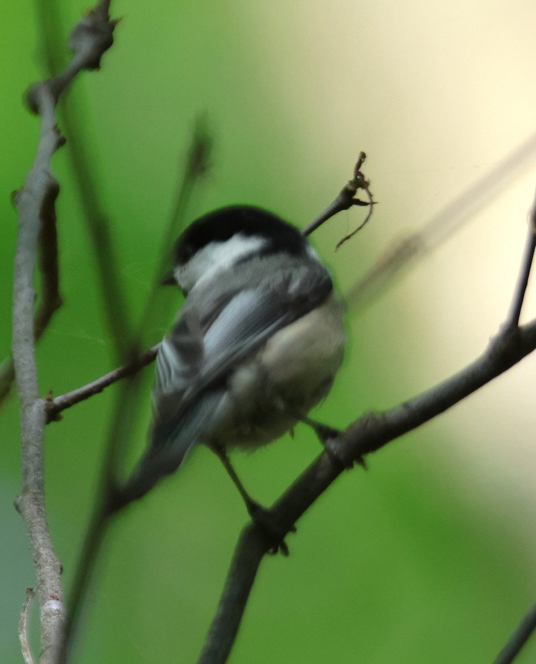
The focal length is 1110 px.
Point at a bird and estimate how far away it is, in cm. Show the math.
Position in the image: (239, 343)
Opposite edges: (139, 497), (285, 221)
Span in pixels = sqrt((285 - 139)**2 + (497 - 221)**2) = 312 px
Physical span ~ 10.2 cm
Depth = focal length * physical span / span in pixels = 1110 * 10.2 / 312 = 36.3 cm
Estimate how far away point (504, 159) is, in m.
0.438
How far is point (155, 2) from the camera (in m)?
0.468
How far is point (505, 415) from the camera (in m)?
0.454
